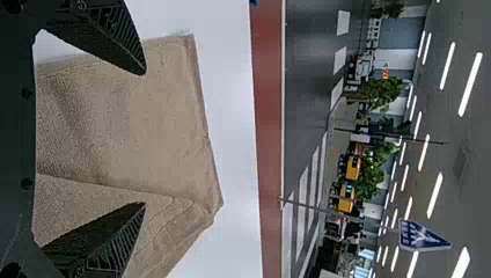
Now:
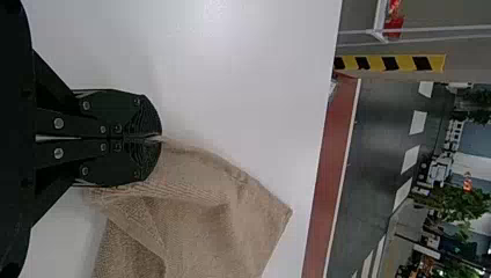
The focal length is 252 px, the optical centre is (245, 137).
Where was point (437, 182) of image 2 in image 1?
[363, 77]
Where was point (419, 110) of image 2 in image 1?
[343, 10]
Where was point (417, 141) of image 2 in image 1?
[344, 43]
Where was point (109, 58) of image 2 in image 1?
out of view
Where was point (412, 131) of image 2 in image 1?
[339, 32]
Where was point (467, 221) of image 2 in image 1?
[386, 105]
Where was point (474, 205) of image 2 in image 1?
[391, 90]
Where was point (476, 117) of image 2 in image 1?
[390, 12]
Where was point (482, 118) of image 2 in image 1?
[394, 12]
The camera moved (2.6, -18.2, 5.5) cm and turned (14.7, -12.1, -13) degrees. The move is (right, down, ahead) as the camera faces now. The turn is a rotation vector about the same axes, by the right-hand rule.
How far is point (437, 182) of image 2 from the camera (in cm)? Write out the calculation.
Same point in image 1: (363, 77)
Lens distortion: small
Without the rotation = (363, 77) rotated by (-14.7, 12.1, 13) degrees = (438, 177)
Disparity in y = 177 − 182 = -5 px, too small to triangulate
Depth by eye ≈ 785.1 cm
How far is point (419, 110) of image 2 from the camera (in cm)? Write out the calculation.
Same point in image 1: (343, 10)
Lens distortion: small
Without the rotation = (343, 10) rotated by (-14.7, 12.1, 13) degrees = (420, 104)
Disparity in y = 104 − 110 = -6 px, too small to triangulate
Depth by eye ≈ 598.8 cm
